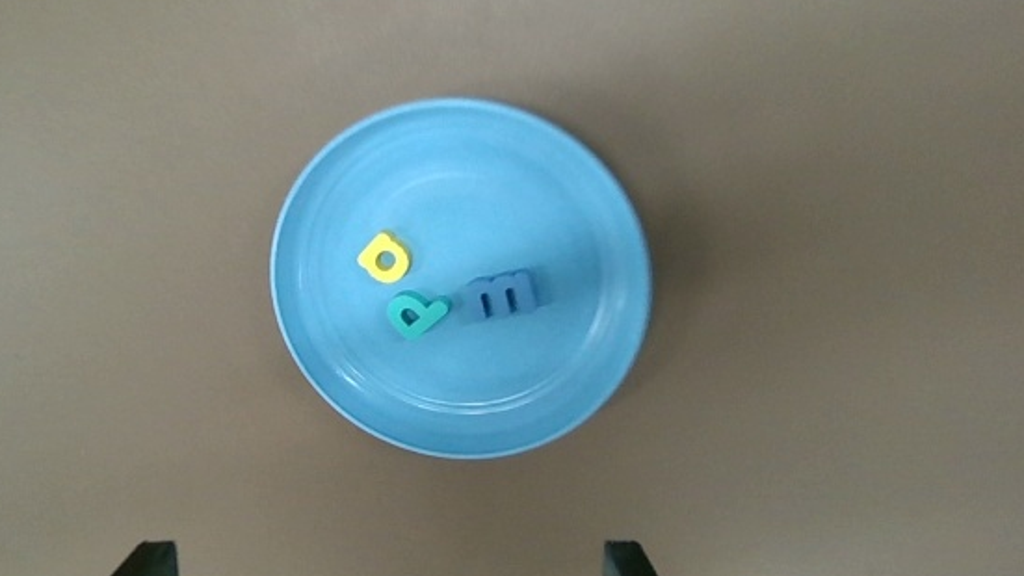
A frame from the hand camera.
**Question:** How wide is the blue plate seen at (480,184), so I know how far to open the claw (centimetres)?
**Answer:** 19.9 centimetres

